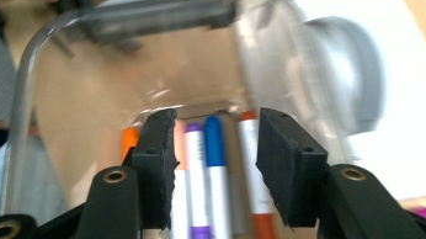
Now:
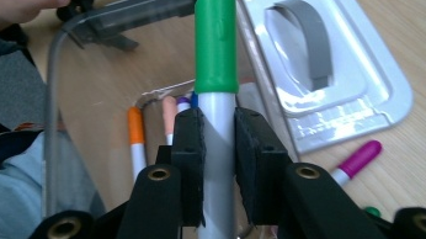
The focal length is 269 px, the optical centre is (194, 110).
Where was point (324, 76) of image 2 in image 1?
[369, 120]
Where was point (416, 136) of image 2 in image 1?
out of view
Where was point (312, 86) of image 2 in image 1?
[355, 128]
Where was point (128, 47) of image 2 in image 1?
[129, 49]
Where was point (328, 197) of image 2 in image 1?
on the gripper
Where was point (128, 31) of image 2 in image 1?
[133, 38]
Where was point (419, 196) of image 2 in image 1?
out of view
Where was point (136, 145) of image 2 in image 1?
hidden
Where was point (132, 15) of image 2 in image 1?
[144, 20]
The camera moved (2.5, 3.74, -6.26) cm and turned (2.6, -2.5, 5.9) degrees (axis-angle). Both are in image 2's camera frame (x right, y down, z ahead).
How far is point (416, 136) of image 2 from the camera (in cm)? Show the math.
Same point in image 1: out of view, so can't triangulate
Estimated depth ≈ 26.5 cm
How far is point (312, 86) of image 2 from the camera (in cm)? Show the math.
Same point in image 1: (355, 128)
Lens distortion: small
With the camera's turn undone = (355, 128) rotated by (-2.6, 2.5, -5.9) degrees = (374, 123)
Parallax in x = 374 - 312 = 62 px
Pixels from centre = 374 - 194 = 180 px
Depth = (focal length · move right - pixels from centre · move ahead) / parallax = (269 · 2.5 - 180 · (-6.26)) / 62 = (672.5 - (-1126.8)) / 62 = 1799.3 / 62 = 29.0 cm
